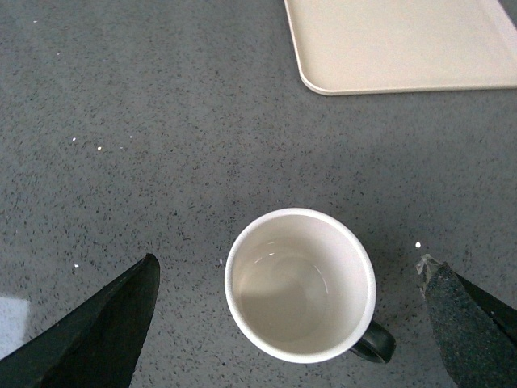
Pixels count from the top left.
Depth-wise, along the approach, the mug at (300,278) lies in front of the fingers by 126 mm.
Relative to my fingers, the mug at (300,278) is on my right.
